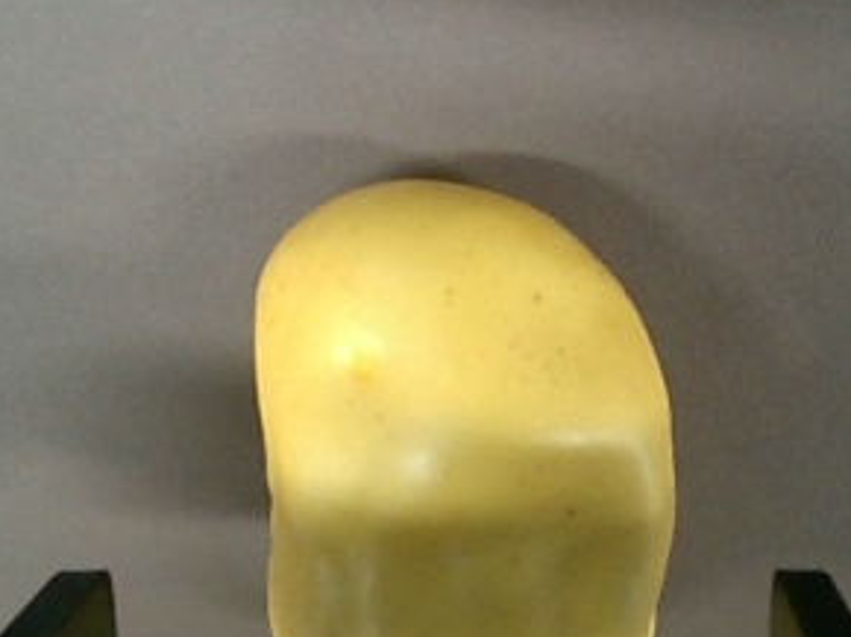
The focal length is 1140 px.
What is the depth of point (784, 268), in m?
0.165
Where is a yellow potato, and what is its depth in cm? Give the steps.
Pixel: (465, 409)
Opposite edges: (275, 495), (670, 471)
Size in pixels = √((670 - 275)² + (495 - 471)²) = 396 px
Actual size ≈ 5.0 cm
Depth = focal length · actual size / size in pixels = 1140 · 5.0 / 396 = 14.4 cm
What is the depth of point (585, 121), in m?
0.156
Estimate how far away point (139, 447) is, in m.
0.176
